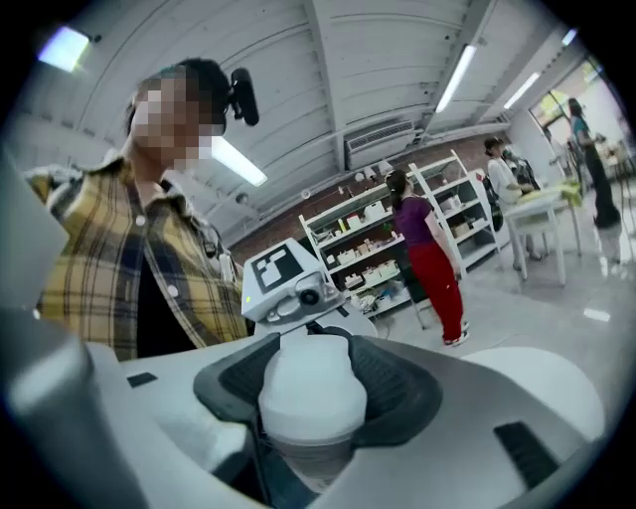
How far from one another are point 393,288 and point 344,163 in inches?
93.29

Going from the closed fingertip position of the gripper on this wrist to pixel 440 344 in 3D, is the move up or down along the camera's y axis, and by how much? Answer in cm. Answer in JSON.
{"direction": "down", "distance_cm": 72.5}

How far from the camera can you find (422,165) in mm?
2335

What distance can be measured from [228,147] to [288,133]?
3.066 feet

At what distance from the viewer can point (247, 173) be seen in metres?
1.558

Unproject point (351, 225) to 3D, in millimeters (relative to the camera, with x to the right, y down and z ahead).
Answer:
(503, -539, 2187)

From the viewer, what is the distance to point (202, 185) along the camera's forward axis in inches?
65.76

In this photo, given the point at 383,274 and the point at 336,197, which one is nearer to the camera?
the point at 383,274

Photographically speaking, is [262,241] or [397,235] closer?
[397,235]

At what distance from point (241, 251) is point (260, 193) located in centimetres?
138.9

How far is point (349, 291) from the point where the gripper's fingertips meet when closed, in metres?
2.121

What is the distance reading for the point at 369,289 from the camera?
2150mm

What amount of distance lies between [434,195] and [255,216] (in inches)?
133.47

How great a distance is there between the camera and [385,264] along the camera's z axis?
7.088 ft

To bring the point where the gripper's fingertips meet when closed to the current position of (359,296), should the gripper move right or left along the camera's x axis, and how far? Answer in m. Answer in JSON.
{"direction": "right", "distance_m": 0.611}

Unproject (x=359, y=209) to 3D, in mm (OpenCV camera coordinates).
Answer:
(748, -936, 2574)

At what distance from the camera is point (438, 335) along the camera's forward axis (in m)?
1.171

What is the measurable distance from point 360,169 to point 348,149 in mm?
585

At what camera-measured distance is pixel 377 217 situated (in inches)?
80.72

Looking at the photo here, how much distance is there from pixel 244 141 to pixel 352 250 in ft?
6.670

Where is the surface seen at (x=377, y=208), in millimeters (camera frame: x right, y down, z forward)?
(869, -774, 2046)

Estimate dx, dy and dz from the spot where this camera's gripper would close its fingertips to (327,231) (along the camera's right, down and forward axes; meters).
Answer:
(0.161, -0.529, 2.246)

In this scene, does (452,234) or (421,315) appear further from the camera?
(452,234)

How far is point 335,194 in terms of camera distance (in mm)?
2781

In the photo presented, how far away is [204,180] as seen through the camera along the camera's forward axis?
1691mm

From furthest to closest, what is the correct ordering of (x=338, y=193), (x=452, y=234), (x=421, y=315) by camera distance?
(x=338, y=193) → (x=452, y=234) → (x=421, y=315)

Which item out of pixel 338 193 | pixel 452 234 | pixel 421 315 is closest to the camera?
pixel 421 315
